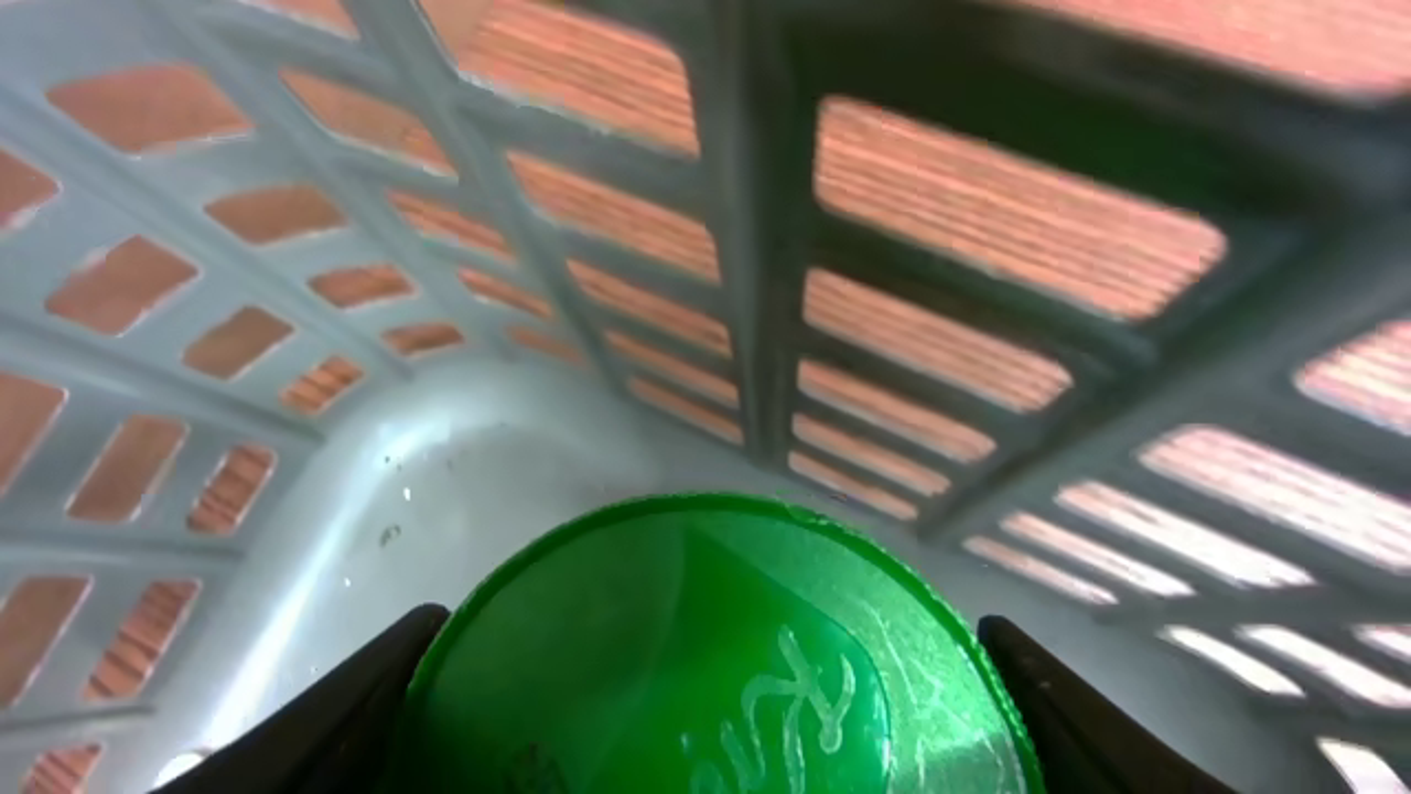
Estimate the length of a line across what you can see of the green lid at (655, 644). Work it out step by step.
Actual size ≈ 5.2 cm
Endpoints: (433, 644), (977, 644)
Size in pixels = 977 − 433 = 544 px
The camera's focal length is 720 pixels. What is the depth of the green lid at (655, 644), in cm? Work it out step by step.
Depth = focal length × actual size ÷ size in pixels = 720 × 5.2 ÷ 544 = 6.9 cm
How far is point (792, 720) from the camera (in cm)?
6.6
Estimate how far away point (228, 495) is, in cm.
15.0
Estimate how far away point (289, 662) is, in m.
0.168
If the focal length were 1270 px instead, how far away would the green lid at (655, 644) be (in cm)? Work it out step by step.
Depth = focal length × actual size ÷ size in pixels = 1270 × 5.2 ÷ 544 = 12.1 cm
